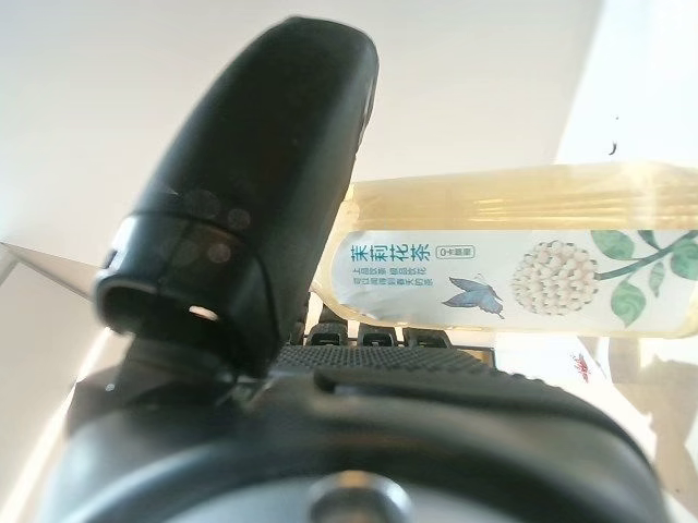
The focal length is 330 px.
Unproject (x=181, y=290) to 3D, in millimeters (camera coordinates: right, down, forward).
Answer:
(-22, 5, 52)

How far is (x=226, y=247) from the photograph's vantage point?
0.05 meters

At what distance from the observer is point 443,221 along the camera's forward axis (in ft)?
0.41

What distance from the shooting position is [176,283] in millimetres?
52

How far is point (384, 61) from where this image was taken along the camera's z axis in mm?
215

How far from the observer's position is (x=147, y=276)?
0.05 m

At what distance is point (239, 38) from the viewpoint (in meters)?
0.22

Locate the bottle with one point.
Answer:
(524, 267)

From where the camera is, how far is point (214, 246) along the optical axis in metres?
0.05

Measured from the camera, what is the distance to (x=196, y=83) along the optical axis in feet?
0.82
